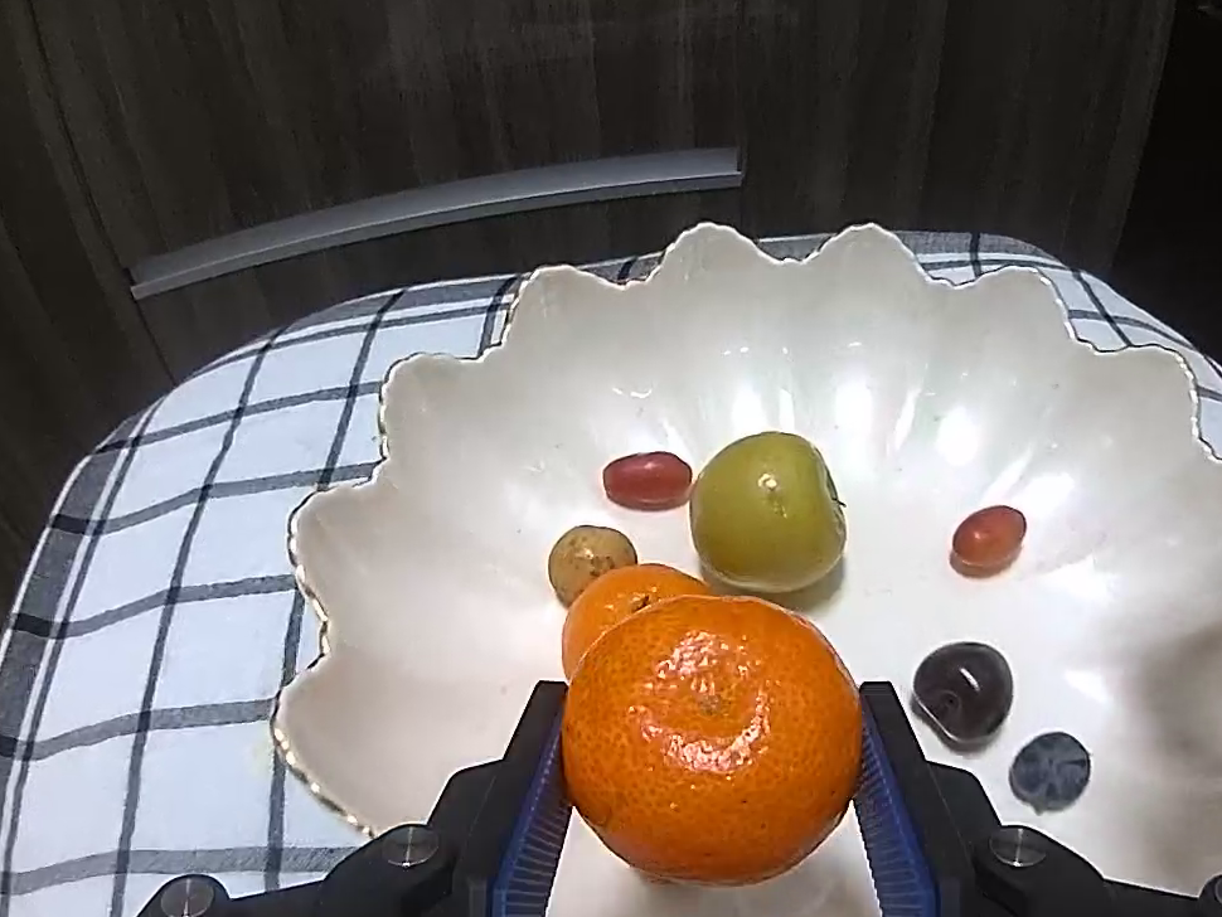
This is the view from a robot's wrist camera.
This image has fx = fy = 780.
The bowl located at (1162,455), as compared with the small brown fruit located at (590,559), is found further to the right in the image.
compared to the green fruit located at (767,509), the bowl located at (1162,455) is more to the right in this shot.
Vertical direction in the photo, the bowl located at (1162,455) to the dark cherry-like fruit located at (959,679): down.
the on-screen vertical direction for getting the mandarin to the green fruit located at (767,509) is up
